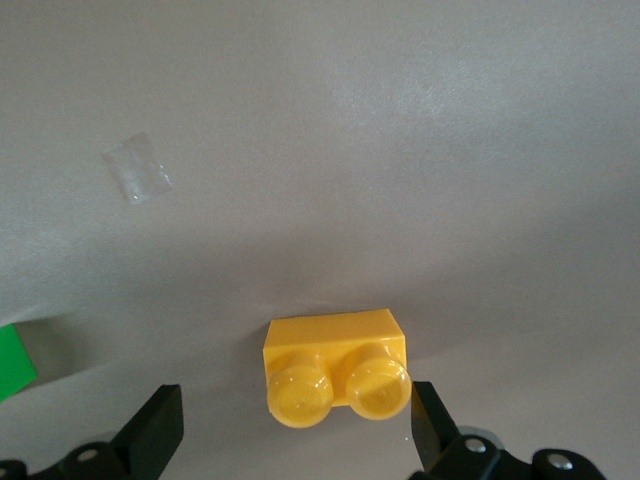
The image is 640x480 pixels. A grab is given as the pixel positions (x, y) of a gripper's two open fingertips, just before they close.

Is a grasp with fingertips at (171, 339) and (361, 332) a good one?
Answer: No

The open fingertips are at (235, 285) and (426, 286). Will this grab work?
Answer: No

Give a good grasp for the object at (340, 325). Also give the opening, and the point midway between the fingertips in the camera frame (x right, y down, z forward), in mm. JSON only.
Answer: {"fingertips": [[329, 308], [337, 408]], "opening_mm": 50, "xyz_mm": [5, 54, 183]}

